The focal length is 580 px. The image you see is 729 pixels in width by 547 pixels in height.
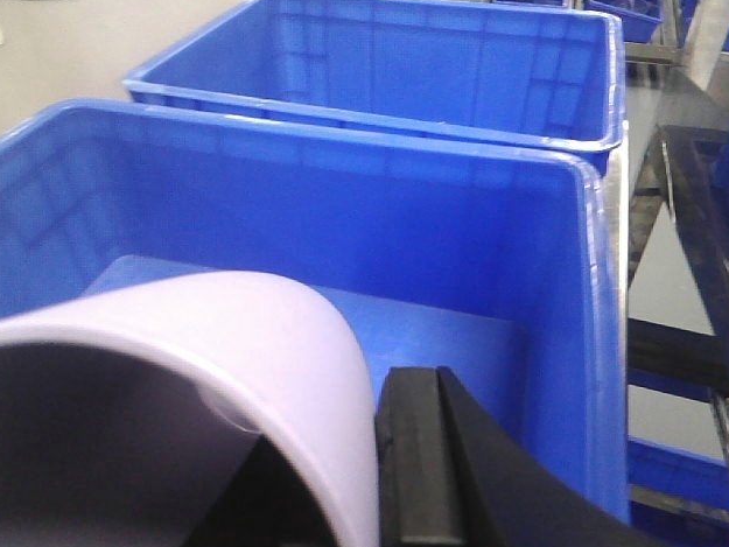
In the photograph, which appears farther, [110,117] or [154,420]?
[110,117]

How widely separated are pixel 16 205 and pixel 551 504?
473 mm

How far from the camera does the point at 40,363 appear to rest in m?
0.116

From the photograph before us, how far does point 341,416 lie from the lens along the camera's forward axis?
91 mm

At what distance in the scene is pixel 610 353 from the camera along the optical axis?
268mm

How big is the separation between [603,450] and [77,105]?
455 mm

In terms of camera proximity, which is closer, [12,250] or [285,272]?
[12,250]

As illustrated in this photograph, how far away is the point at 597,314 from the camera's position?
0.939 feet

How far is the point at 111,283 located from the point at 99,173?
103 mm

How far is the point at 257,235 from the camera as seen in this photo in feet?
1.668

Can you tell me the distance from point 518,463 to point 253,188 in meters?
0.418

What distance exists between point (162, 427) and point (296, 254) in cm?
37.1

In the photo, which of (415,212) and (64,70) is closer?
(415,212)

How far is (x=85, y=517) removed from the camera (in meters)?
0.115

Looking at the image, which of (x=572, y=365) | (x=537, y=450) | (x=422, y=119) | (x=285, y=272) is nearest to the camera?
(x=572, y=365)

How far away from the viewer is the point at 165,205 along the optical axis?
20.26 inches

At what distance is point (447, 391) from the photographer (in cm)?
11.1

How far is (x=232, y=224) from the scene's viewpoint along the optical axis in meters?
0.508

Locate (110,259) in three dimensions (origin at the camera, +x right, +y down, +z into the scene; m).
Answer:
(-0.243, -0.014, 0.554)

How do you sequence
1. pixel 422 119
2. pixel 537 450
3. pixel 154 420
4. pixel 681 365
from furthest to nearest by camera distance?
pixel 681 365 → pixel 422 119 → pixel 537 450 → pixel 154 420

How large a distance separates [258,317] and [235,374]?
0.026 meters

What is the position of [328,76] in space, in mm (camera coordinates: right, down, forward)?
(-48, -266, 769)

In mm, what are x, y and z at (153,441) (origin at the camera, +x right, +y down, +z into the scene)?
(-50, 40, 140)
